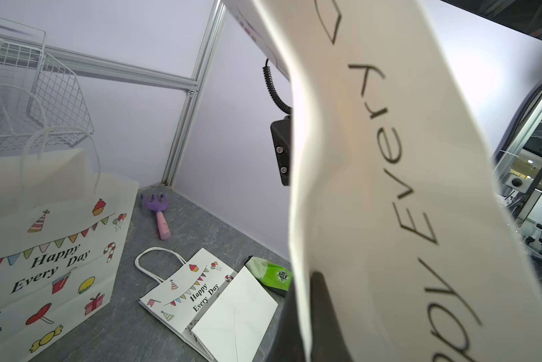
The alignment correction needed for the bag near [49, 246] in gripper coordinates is 13.6in left and 6.0in down.
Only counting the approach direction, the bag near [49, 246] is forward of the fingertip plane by 6.4in.
